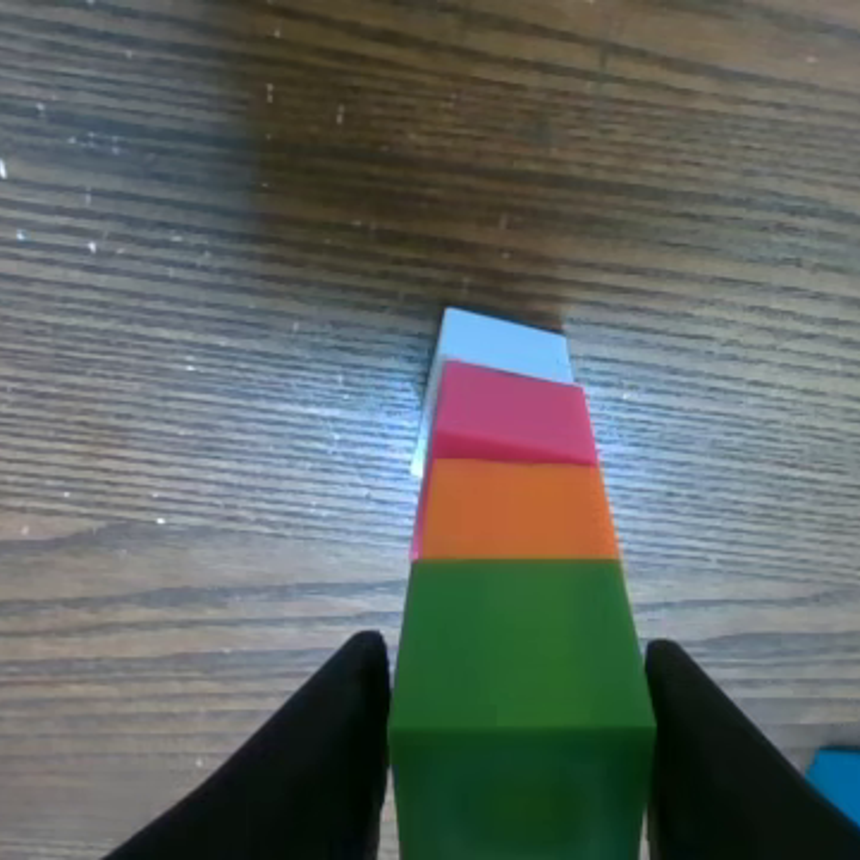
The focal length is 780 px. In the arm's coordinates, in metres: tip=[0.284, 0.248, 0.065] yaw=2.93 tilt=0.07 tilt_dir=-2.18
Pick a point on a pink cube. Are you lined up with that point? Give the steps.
Pink cube: pixel (512, 419)
Where the gripper would land: (512, 678)
Gap right in the image ≈ 0.000 m
Gap up in the image ≈ 0.019 m
Image right, in the arm's axes = (cos(yaw), sin(yaw)) = (cos(2.93), sin(2.93)) = (-0.978, 0.210)
Image up, in the arm's axes = (-sin(yaw), cos(yaw)) = (-0.210, -0.978)
Move = gap right * image right + gap up * image up = 0.000 * (-0.978, 0.210) + 0.019 * (-0.210, -0.978) = (-0.004, -0.019) m
New position = tip + move = (0.284, 0.248) + (-0.004, -0.019) = (0.280, 0.229) m
Distance to move = sqrt((-0.004)^2 + (-0.019)^2) = 0.019 m
Lined up (within 0.02 m)? 0.019 < 0.02, so yes
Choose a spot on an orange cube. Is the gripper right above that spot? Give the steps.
Orange cube: pixel (514, 507)
Where the gripper would land: (512, 678)
Gap right in the image ≈ 0.001 m
Gap up in the image ≈ 0.016 m
Image right, in the arm's axes = (cos(yaw), sin(yaw)) = (cos(2.93), sin(2.93)) = (-0.978, 0.210)
Image up, in the arm's axes = (-sin(yaw), cos(yaw)) = (-0.210, -0.978)
Move = gap right * image right + gap up * image up = 0.001 * (-0.978, 0.210) + 0.016 * (-0.210, -0.978) = (-0.004, -0.015) m
New position = tip + move = (0.284, 0.248) + (-0.004, -0.015) = (0.280, 0.233) m
Distance to move = sqrt((-0.004)^2 + (-0.015)^2) = 0.016 m
Lined up (within 0.02 m)? 0.016 < 0.02, so yes
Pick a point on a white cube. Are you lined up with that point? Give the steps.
White cube: pixel (502, 342)
Where the gripper would land: (512, 678)
Gap right in the image ≈ -0.001 m
Gap up in the image ≈ 0.021 m
Image right, in the arm's axes = (cos(yaw), sin(yaw)) = (cos(2.93), sin(2.93)) = (-0.978, 0.210)
Image up, in the arm's axes = (-sin(yaw), cos(yaw)) = (-0.210, -0.978)
Move = gap right * image right + gap up * image up = -0.001 * (-0.978, 0.210) + 0.021 * (-0.210, -0.978) = (-0.003, -0.021) m
New position = tip + move = (0.284, 0.248) + (-0.003, -0.021) = (0.281, 0.227) m
Distance to move = sqrt((-0.003)^2 + (-0.021)^2) = 0.021 m
Lined up (within 0.02 m)? 0.021 >= 0.02, so no
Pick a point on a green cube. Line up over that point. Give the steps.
Green cube: pixel (514, 627)
Where the gripper would land: (512, 678)
Gap right in the image ≈ 0.000 m
Gap up in the image ≈ 0.012 m
Image right, in the arm's axes = (cos(yaw), sin(yaw)) = (cos(2.93), sin(2.93)) = (-0.978, 0.210)
Image up, in the arm's axes = (-sin(yaw), cos(yaw)) = (-0.210, -0.978)
Move = gap right * image right + gap up * image up = 0.000 * (-0.978, 0.210) + 0.012 * (-0.210, -0.978) = (-0.003, -0.012) m
New position = tip + move = (0.284, 0.248) + (-0.003, -0.012) = (0.281, 0.236) m
Distance to move = sqrt((-0.003)^2 + (-0.012)^2) = 0.012 m
Lined up before the move (within 0.02 m)? 0.012 < 0.02, so yes
